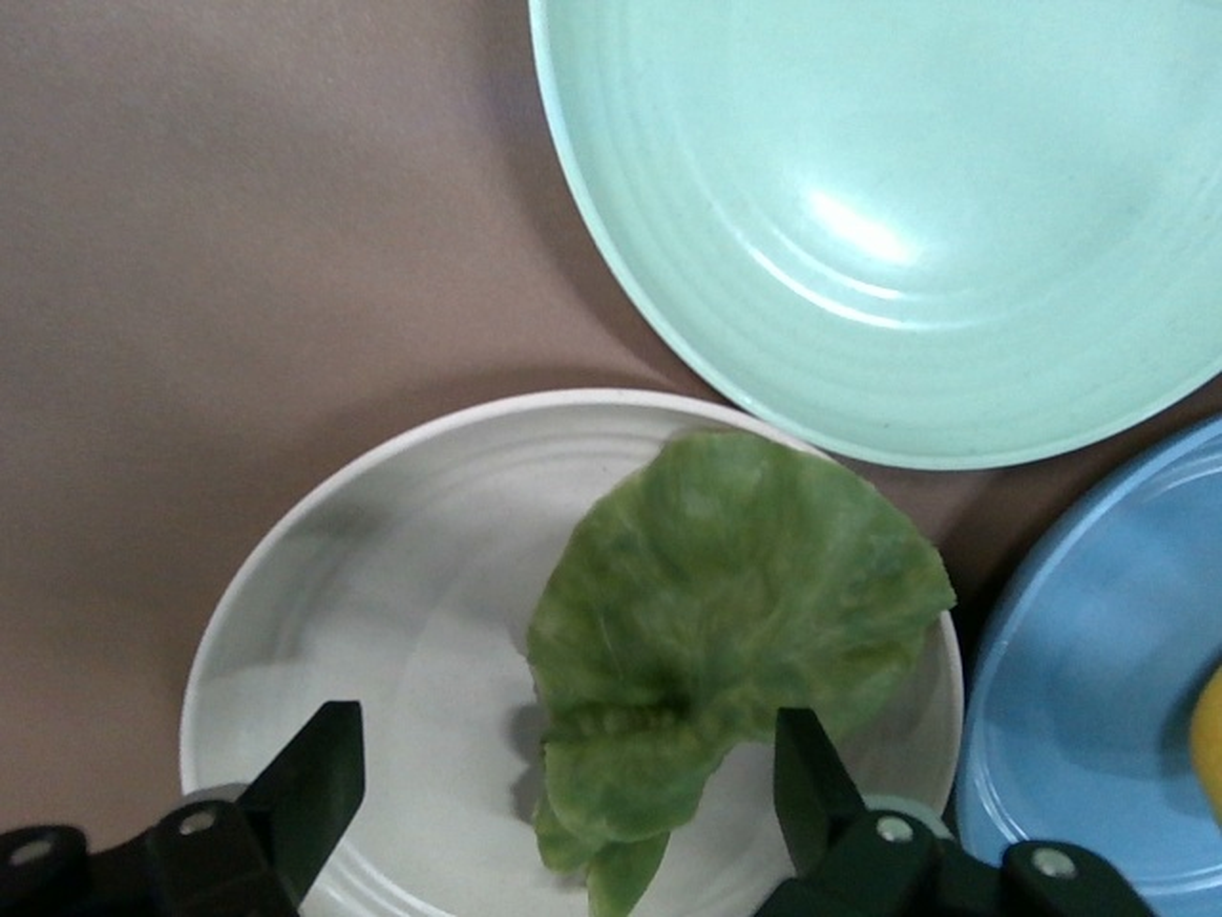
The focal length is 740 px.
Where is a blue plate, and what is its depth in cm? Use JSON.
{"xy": [1100, 650], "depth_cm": 22.1}
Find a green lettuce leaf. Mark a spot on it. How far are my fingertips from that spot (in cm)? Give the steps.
Where the fingertips would meet: pixel (570, 746), depth ≈ 16.4 cm
Green lettuce leaf: pixel (745, 581), depth ≈ 17.6 cm
Ahead = object depth - fingertip depth = 17.6 - 16.4 = 1.2 cm
Right of the fingertips ≈ 4.1 cm
Down from the fingertips ≈ -3.5 cm
Distance = √(ahead² + right² + down²) = √(1.2² + 4.1² + (-3.5)²) = 5.5 cm
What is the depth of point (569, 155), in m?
0.14
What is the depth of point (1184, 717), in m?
0.23
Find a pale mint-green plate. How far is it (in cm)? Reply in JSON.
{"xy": [923, 228], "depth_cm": 17.9}
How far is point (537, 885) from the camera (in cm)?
21.4
